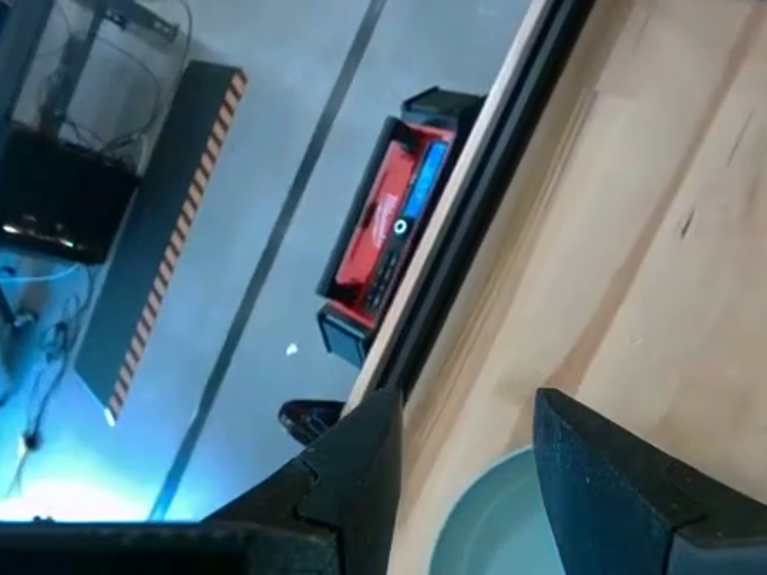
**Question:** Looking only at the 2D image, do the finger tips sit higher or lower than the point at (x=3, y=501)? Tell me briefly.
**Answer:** In the 2D image, the finger tips appear higher than the point at (x=3, y=501).

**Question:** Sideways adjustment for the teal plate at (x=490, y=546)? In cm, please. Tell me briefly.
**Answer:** Probably 2.6 cm right.

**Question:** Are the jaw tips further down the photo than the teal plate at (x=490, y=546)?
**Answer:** No.

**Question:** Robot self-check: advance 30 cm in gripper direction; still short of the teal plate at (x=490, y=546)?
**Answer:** no

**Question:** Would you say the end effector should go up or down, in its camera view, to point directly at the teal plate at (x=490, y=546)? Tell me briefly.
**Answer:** Down, in the camera frame.

